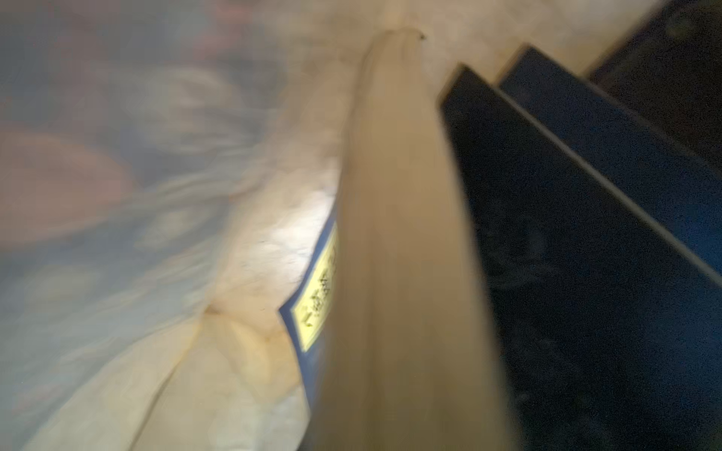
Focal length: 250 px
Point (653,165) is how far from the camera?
8.6 cm
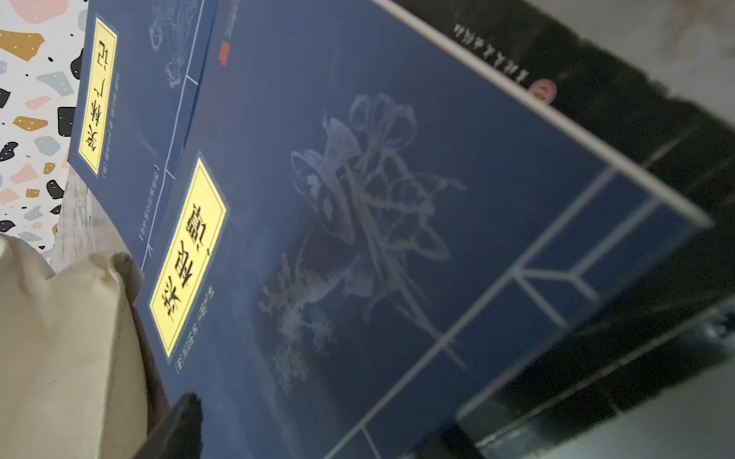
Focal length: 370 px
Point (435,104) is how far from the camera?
7.0 cm
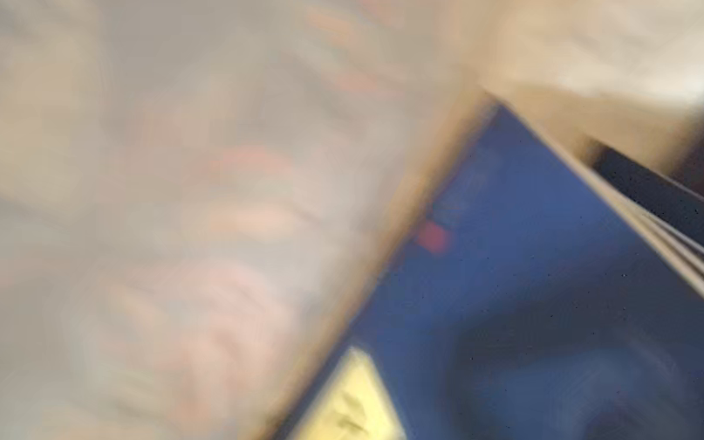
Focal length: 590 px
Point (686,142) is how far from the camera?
19.7 cm
